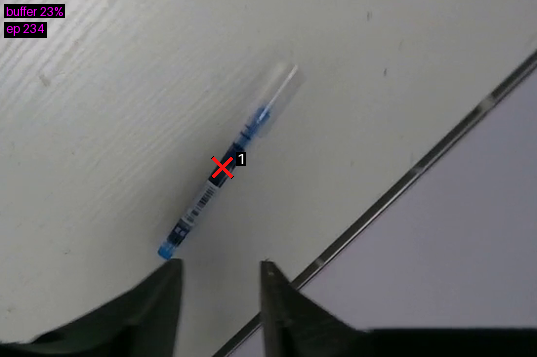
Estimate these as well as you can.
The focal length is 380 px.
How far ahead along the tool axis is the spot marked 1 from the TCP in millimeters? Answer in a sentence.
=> Depth-wise, along the approach, the spot marked 1 lies in front of the fingers by 95 mm.
